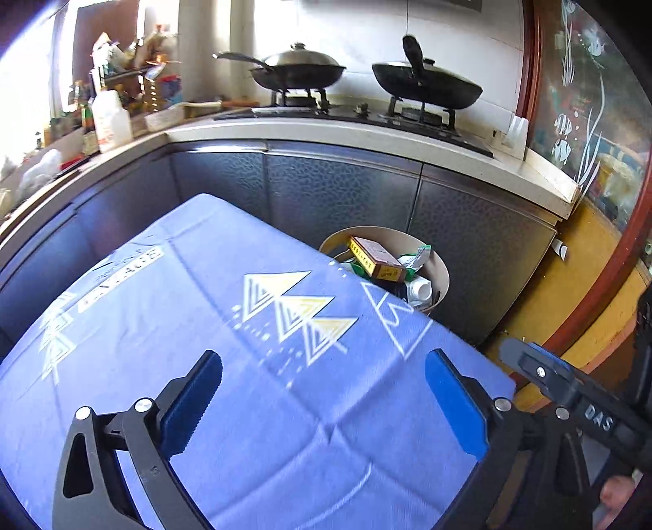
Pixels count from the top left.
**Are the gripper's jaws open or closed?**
Open

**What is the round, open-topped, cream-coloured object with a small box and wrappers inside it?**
It is a bin holding discarded packaging.

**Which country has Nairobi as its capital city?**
Kenya

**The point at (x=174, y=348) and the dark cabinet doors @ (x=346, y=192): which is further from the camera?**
the dark cabinet doors @ (x=346, y=192)

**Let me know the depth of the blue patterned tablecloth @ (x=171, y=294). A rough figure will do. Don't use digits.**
two hundred seventy-two millimetres

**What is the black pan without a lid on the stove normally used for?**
It is normally used for frying or cooking food.

